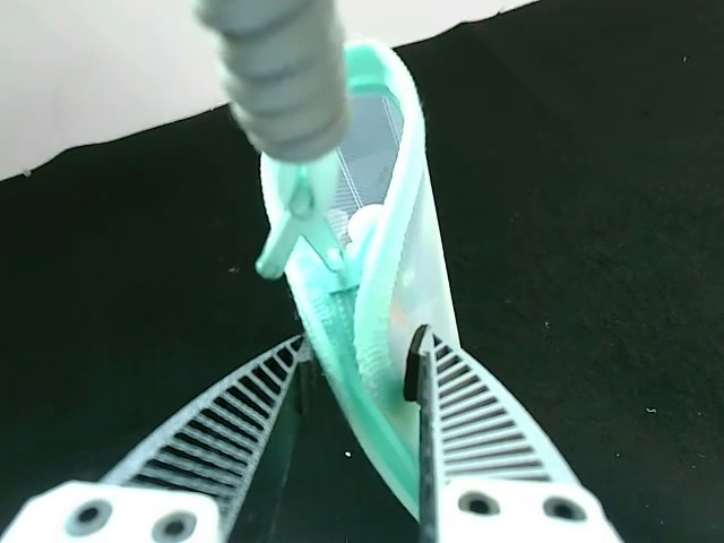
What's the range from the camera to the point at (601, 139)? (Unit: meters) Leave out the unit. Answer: 0.394
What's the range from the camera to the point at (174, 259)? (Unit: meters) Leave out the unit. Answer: 0.360
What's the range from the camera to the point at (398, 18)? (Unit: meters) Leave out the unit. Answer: 0.486
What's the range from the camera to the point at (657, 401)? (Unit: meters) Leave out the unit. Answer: 0.296
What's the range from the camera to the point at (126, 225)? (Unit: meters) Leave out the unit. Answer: 0.376
